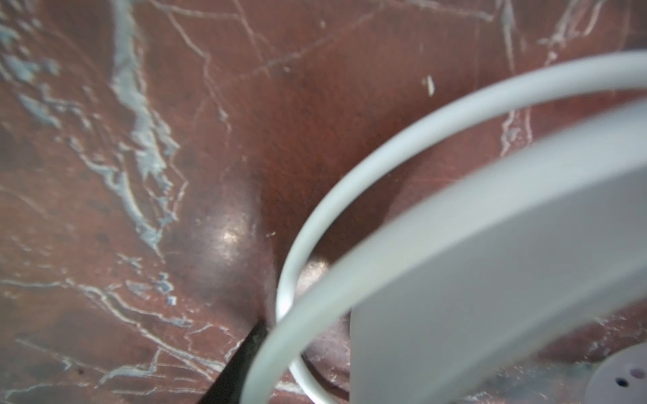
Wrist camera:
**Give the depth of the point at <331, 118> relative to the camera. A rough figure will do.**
about 63 millimeters

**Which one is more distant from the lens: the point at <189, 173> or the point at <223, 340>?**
the point at <223, 340>

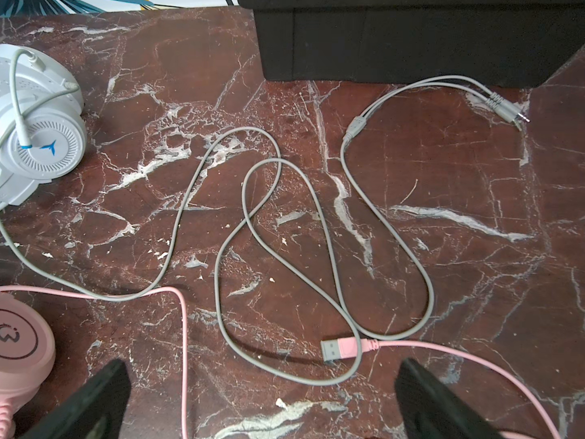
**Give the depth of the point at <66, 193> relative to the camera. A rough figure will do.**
about 315 millimeters

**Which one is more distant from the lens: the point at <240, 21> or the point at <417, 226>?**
the point at <240, 21>

